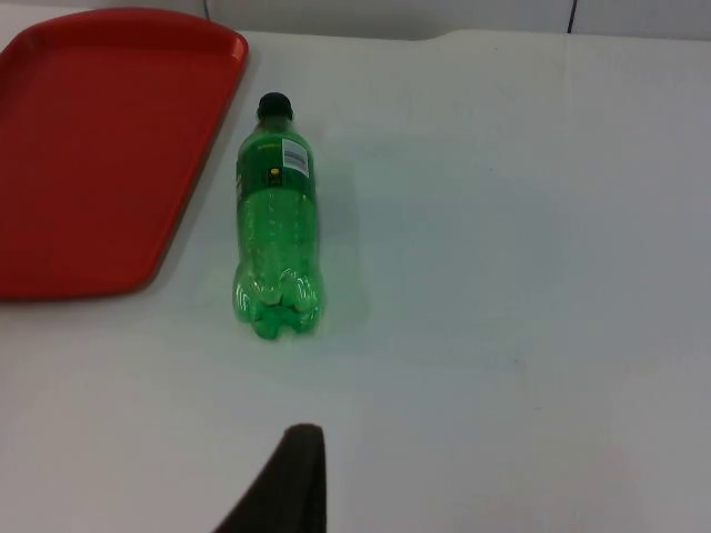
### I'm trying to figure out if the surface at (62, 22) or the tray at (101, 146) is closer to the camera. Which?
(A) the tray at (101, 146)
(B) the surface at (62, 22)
(A)

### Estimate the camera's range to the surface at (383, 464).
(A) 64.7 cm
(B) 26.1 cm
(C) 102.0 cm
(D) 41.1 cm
(D)

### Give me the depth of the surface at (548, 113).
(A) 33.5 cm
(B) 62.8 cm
(B)

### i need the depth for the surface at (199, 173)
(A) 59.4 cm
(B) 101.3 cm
(A)

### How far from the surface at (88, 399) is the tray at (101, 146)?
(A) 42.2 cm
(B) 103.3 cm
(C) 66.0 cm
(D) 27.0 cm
(D)

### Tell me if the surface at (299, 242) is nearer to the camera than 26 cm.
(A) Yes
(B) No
(B)

